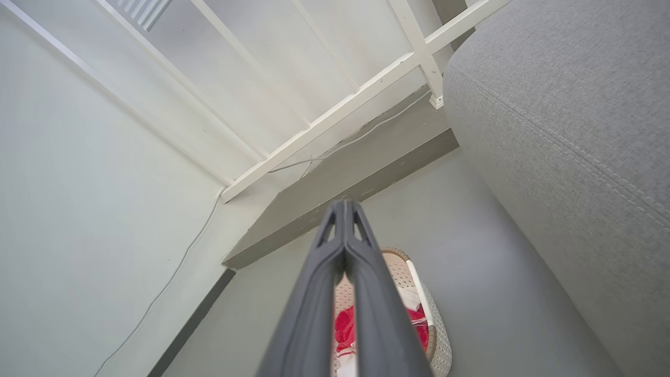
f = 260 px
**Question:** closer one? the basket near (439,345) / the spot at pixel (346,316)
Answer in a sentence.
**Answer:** Of the basket near (439,345) and the spot at pixel (346,316), the camera is closer to the basket near (439,345).

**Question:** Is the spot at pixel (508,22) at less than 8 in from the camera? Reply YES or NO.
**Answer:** NO

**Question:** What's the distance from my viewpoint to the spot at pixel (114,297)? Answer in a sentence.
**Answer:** The spot at pixel (114,297) appears at a camera distance of 30.7 in.

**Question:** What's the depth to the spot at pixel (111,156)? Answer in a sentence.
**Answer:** The distance from the camera to the spot at pixel (111,156) is 29.0 in.

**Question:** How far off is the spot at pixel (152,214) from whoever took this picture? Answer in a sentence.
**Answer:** Relative to the camera, the spot at pixel (152,214) sits at a depth of 32.1 in.

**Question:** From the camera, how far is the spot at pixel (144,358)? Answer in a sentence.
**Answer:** The distance between the lens and the spot at pixel (144,358) is 33.2 in.

